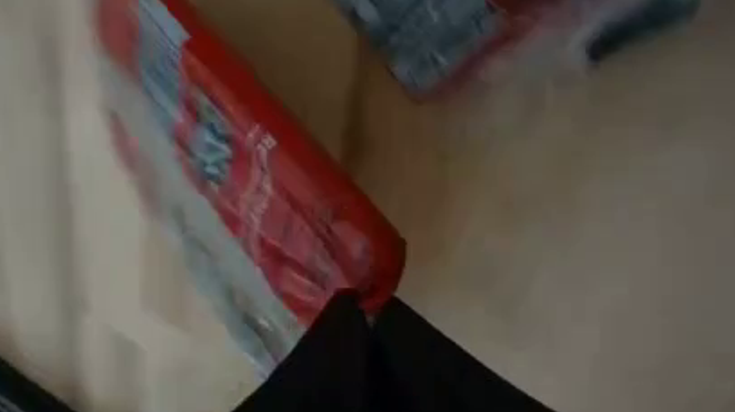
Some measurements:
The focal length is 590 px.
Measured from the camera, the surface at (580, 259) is 17.7 cm away.
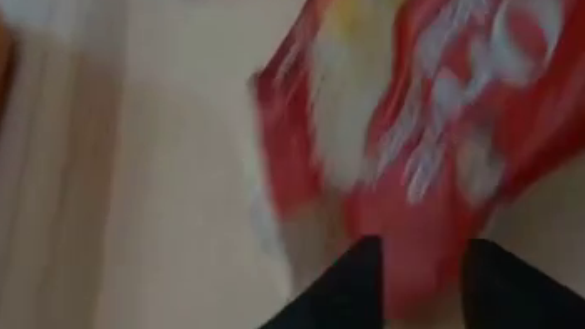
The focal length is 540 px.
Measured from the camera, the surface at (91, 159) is 22.3 cm away.
